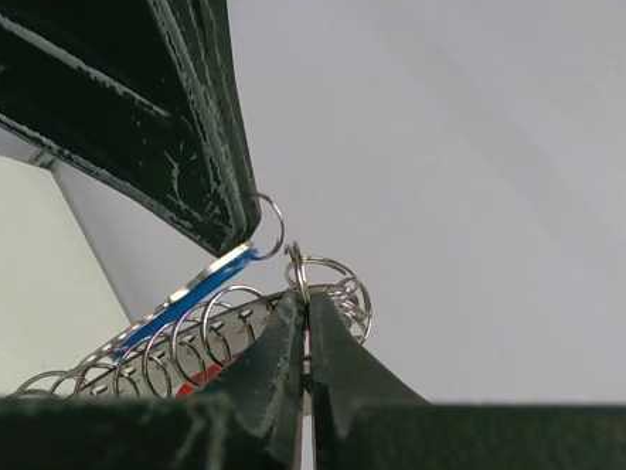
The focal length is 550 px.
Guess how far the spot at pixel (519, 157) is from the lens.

~64.2 cm

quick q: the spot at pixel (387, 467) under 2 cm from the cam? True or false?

false

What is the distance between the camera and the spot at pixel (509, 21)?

~66.8 cm

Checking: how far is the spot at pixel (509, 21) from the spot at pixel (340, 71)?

~21.8 cm

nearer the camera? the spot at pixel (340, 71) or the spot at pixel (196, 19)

the spot at pixel (196, 19)

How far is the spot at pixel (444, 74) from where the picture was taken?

~68.8 cm

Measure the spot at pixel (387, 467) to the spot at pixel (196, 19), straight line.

~12.3 cm

